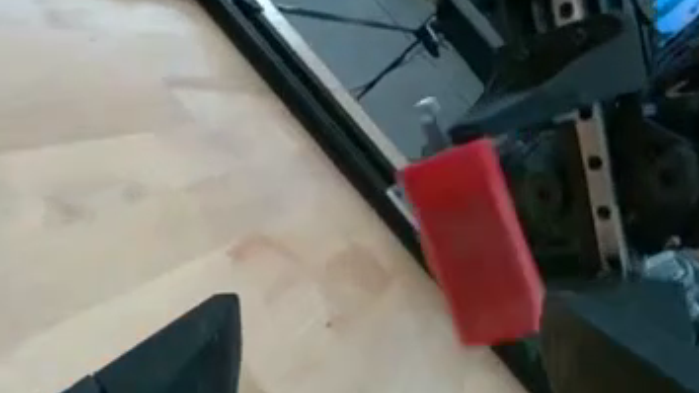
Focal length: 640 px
* **distance camera to pixel x=20, y=297:** 27.2 cm
* **camera-to-pixel x=326, y=188 distance:** 56.4 cm
* **foreground pick, pixel x=305, y=12 vs pixel x=384, y=348:** pixel x=384, y=348
* **spatial distance pixel x=20, y=297 to pixel x=220, y=115:** 26.3 cm
